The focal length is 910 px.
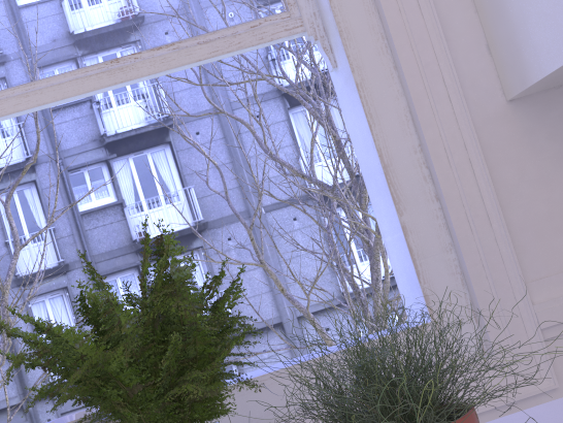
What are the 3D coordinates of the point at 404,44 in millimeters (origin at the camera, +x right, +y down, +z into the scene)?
(279, -379, 2135)

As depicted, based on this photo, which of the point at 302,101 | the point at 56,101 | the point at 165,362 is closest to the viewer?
the point at 165,362

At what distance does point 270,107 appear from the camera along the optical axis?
217 inches

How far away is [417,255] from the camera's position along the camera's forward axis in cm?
211

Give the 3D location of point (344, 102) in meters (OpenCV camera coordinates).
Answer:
(0.15, -0.27, 2.27)

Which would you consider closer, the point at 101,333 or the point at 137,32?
the point at 101,333

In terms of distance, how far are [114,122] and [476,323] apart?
144 inches

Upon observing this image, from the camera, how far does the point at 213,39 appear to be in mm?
2216

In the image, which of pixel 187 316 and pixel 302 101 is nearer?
pixel 187 316

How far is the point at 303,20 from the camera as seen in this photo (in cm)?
225

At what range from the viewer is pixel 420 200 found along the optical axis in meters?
2.13

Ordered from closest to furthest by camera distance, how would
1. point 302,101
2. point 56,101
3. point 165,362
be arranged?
1. point 165,362
2. point 56,101
3. point 302,101

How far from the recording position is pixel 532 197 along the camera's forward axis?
83.9 inches

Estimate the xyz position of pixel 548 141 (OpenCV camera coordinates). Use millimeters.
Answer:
(607, -158, 2154)

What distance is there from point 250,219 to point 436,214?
10.9 feet

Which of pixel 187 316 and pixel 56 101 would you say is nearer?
pixel 187 316

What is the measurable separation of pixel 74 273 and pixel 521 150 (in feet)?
11.7

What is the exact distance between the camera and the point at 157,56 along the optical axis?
218 cm

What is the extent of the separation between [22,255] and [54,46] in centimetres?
325

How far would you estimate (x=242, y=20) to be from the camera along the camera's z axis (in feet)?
7.36

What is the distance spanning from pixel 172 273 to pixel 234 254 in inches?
158

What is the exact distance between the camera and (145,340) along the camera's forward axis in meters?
1.37

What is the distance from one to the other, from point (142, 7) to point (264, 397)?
97 centimetres
